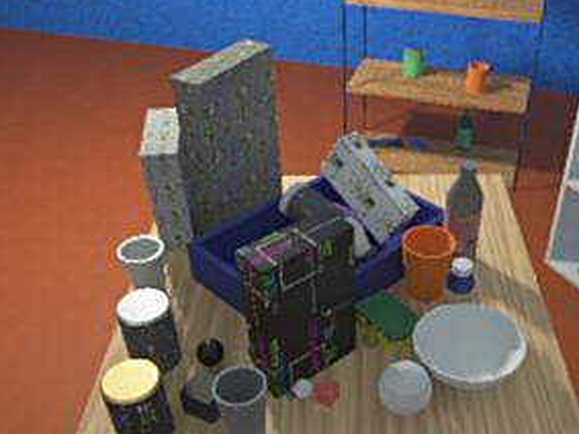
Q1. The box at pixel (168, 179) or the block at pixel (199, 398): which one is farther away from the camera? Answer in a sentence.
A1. That would be the box.

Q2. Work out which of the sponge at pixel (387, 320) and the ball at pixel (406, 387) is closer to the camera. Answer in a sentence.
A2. The ball is closest.

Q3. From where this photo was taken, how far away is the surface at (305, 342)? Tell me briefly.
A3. Looks like 94.8 centimetres.

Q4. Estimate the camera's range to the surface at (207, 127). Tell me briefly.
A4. Around 117.0 centimetres.

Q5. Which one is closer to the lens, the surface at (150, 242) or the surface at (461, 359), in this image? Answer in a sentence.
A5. The surface at (461, 359) sits closer.

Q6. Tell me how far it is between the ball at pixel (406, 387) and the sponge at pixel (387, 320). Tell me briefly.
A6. 17.6 centimetres or so.

